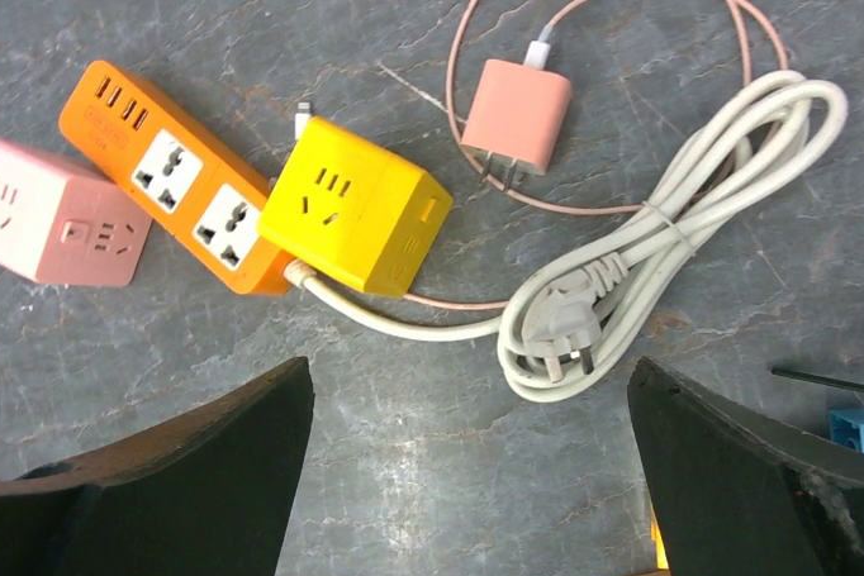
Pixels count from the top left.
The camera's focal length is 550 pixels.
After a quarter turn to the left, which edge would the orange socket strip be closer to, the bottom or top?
bottom

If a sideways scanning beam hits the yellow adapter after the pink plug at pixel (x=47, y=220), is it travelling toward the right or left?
right

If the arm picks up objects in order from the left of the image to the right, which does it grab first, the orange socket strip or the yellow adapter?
the orange socket strip

